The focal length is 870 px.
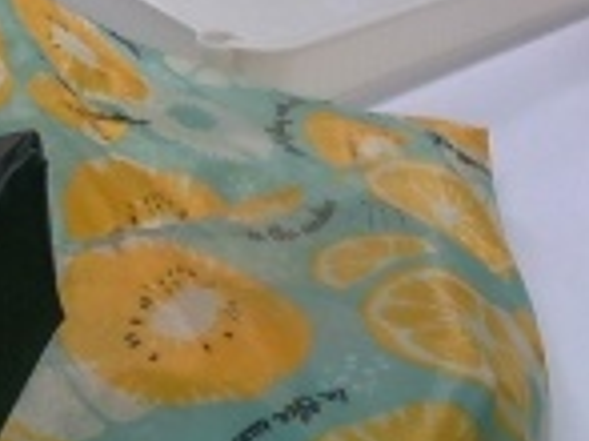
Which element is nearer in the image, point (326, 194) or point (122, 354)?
point (122, 354)

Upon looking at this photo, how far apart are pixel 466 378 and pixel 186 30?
0.721ft

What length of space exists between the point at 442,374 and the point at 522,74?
28.9 cm

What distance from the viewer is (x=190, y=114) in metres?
0.243

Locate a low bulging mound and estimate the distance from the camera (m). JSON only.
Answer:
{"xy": [122, 302], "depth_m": 0.173}

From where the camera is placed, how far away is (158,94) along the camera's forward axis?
241mm

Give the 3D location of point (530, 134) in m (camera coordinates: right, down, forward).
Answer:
(0.103, -0.038, 0.377)

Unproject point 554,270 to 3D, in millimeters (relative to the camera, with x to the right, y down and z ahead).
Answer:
(90, 17, 303)

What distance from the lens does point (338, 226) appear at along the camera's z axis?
0.708 feet

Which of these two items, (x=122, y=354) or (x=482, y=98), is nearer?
(x=122, y=354)

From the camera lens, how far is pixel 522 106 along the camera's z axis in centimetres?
39.5

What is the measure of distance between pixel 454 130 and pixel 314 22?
0.158 metres

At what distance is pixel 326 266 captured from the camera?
0.652 feet

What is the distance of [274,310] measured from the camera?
181 mm

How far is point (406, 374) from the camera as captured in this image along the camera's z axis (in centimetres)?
16.5

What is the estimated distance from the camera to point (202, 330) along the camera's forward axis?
17.2 cm

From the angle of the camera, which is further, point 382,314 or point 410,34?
point 410,34

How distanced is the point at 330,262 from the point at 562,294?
0.127 metres
